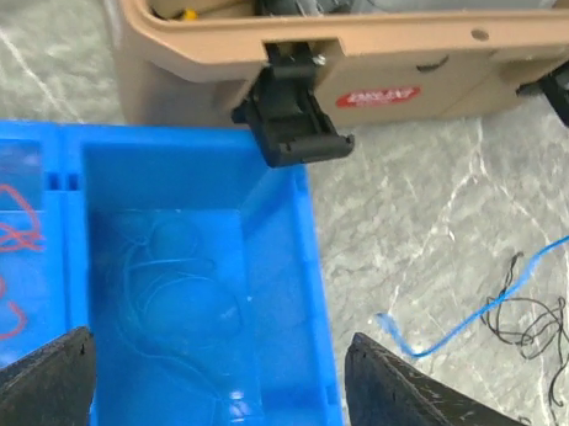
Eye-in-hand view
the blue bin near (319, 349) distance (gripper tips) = 18 centimeters
